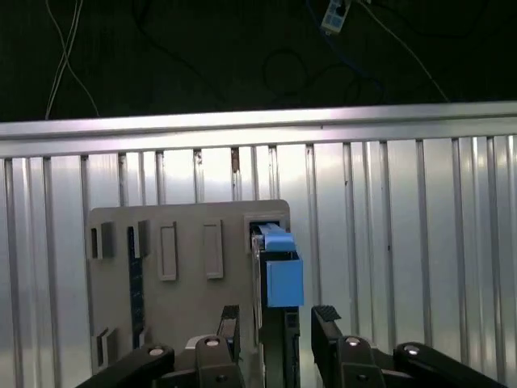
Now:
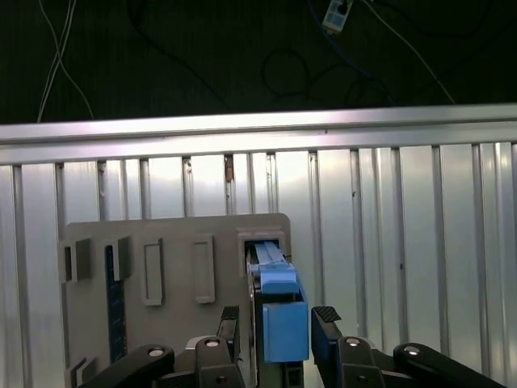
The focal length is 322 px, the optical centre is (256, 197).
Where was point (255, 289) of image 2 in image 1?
[260, 250]
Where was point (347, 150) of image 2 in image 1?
[341, 144]
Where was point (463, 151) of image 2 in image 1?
[444, 145]
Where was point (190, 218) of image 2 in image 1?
[200, 204]
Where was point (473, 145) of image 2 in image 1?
[453, 139]
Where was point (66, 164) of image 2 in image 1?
[90, 156]
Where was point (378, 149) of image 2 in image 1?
[368, 143]
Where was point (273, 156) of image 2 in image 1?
[274, 149]
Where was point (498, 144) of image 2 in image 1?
[475, 138]
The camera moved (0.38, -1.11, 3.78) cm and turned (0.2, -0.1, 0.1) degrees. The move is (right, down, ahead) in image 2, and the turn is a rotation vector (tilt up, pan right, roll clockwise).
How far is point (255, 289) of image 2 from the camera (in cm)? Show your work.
Same point in image 1: (260, 250)
Lens distortion: small
Without the rotation = (260, 250) rotated by (-0.2, 0.1, -0.1) degrees = (261, 251)
Shift in y = 251 - 289 = -38 px
Pixels from centre = 251 - 197 = 54 px
Depth = (focal length * move down - pixels from centre * move ahead) / shift = (322 * (-1.11) - 54 * 3.78) / (-38) = (-357.42 - 204.12) / (-38) = -561.54 / (-38) = 14.8 cm
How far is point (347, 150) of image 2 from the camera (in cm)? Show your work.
Same point in image 1: (341, 144)
Lens distortion: small
Without the rotation = (341, 144) rotated by (-0.2, 0.1, -0.1) degrees = (341, 145)
Shift in x = 341 - 347 = -6 px, too small to triangulate
Depth by eye ~ 30.5 cm
